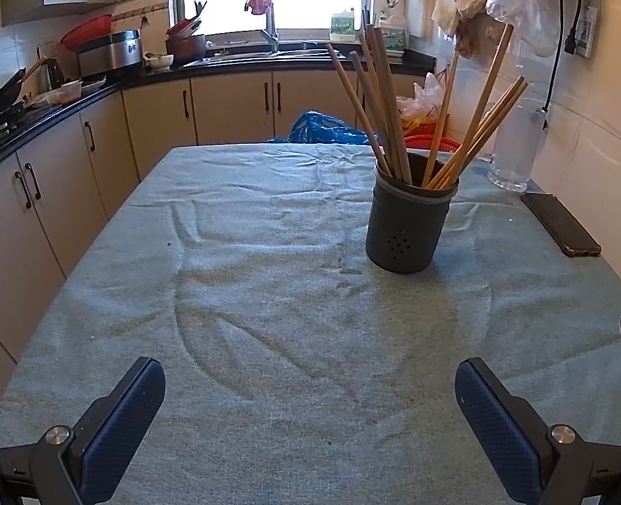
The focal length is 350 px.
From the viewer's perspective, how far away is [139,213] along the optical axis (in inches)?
16.69

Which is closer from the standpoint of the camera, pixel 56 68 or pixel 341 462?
pixel 341 462

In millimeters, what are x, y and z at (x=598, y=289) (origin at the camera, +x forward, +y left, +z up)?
(318, -361, -43)

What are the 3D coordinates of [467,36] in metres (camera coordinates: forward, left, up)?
(0.868, -0.507, 0.701)

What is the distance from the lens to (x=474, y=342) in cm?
26.8

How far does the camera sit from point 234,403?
0.223 meters

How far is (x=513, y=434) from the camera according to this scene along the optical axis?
0.205 feet

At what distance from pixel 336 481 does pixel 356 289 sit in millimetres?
180

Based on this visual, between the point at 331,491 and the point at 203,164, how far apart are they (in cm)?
51.3

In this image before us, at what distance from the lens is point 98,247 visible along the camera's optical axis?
14.25 inches

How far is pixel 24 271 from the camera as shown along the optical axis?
779mm

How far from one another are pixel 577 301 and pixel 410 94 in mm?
1306

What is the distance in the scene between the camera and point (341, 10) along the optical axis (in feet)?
5.249

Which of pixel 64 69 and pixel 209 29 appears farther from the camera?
pixel 209 29

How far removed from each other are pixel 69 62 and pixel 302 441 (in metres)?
2.120

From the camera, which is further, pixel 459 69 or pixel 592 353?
pixel 459 69

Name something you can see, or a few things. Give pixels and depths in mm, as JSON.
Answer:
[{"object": "dark grey utensil holder", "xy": [407, 218], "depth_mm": 300}]

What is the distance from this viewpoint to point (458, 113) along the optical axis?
111.1 centimetres
